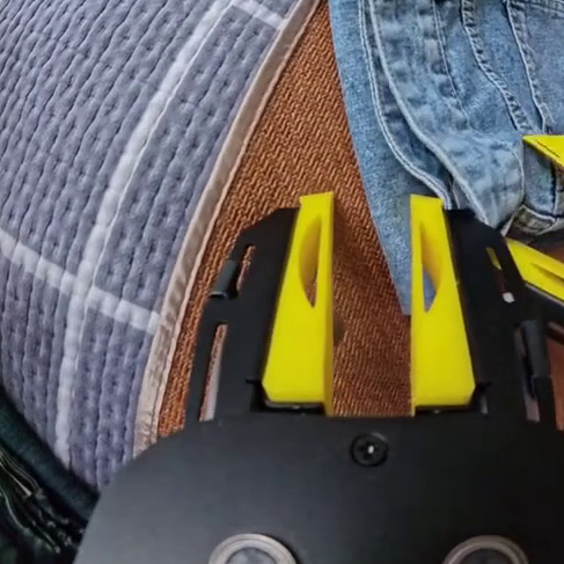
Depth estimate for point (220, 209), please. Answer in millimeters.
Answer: That's 311 millimeters.
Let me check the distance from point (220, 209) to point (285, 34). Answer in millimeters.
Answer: About 203 millimeters apart.
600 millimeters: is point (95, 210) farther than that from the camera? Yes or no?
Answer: No
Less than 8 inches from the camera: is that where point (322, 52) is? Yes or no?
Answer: No
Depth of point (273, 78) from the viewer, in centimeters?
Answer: Depth: 29.6 centimeters.
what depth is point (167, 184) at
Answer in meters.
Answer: 0.301 meters or so.
